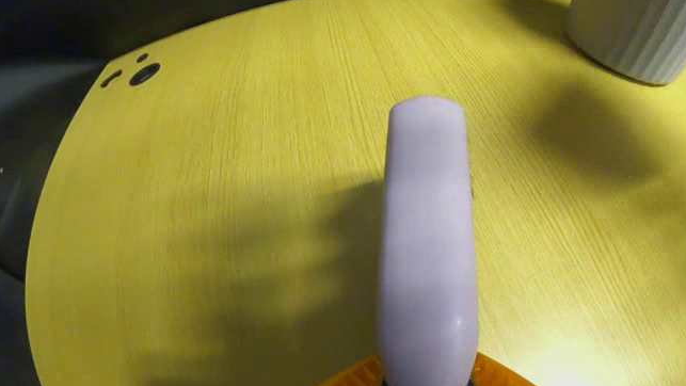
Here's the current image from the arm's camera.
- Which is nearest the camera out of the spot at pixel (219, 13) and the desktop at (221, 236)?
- The desktop at (221, 236)
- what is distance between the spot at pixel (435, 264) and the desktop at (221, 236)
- 17.8 cm
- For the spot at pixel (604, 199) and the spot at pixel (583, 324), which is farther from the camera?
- The spot at pixel (604, 199)
